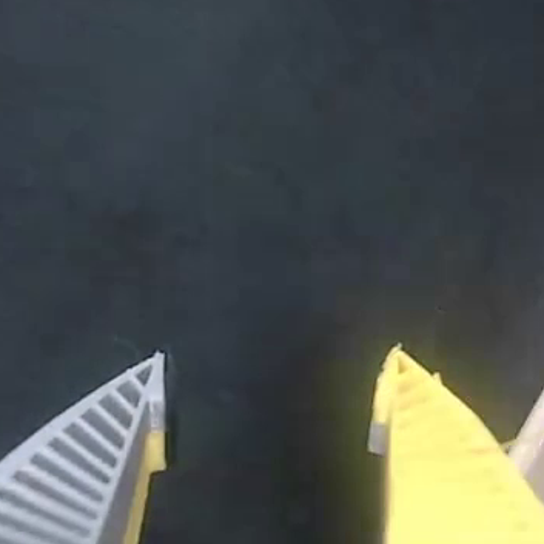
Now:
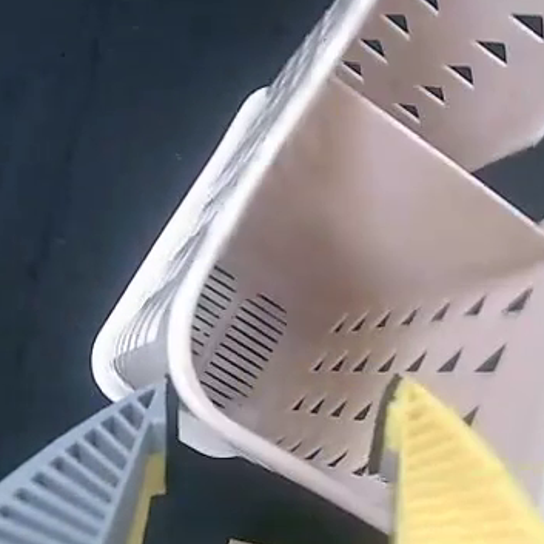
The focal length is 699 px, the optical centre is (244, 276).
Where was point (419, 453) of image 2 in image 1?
on the gripper
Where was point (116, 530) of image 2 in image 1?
on the gripper
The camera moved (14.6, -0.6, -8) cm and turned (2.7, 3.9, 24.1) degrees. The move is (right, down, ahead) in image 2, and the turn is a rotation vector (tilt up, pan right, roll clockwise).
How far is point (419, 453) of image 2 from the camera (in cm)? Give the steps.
In image 1: it moves with the camera, so can't triangulate
Depth ~ 10.7 cm
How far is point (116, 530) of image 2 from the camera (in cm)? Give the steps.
In image 1: it moves with the camera, so can't triangulate
Depth ~ 9.4 cm
